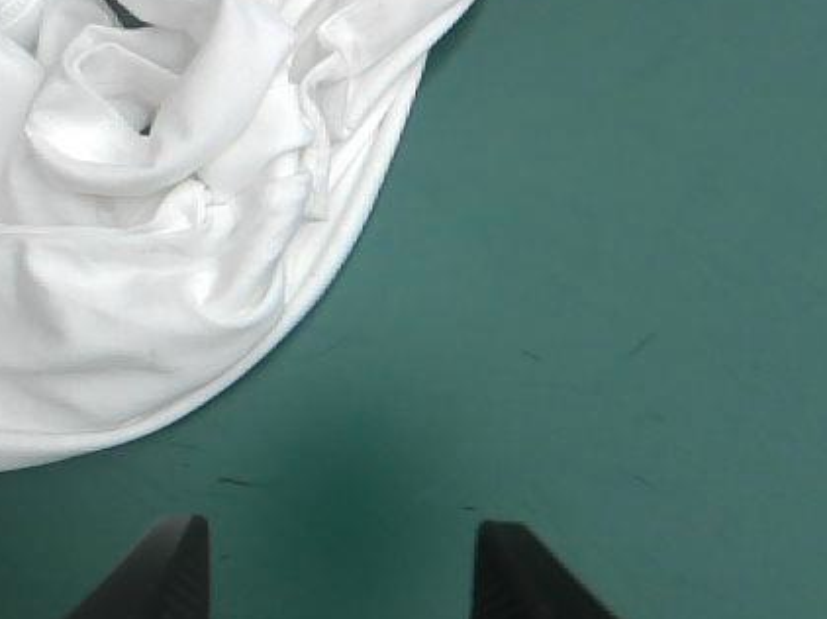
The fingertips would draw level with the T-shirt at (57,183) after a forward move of 19 cm.
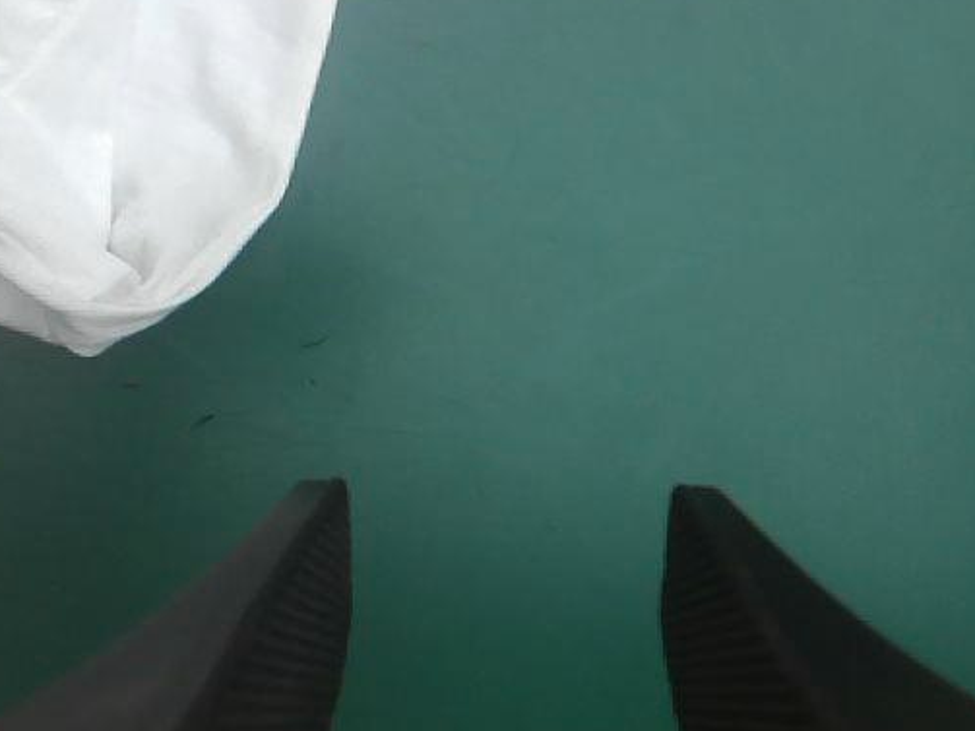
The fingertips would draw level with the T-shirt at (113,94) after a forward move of 12 cm.
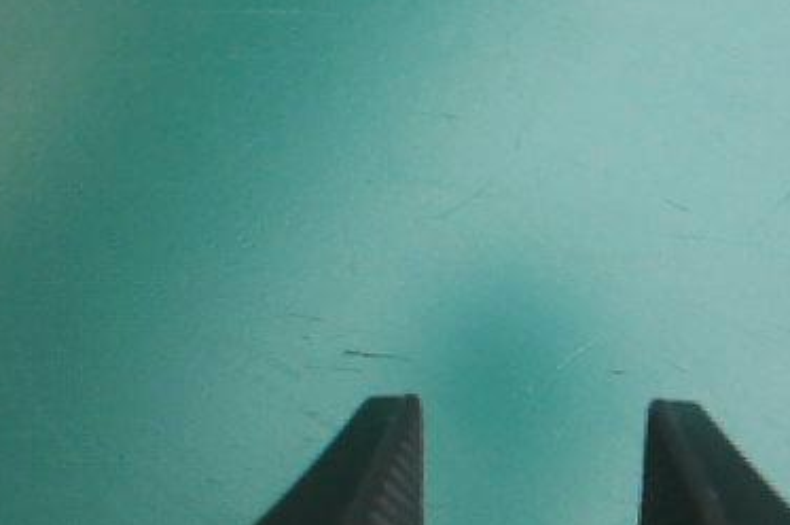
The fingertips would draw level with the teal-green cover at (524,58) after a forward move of 23 cm.
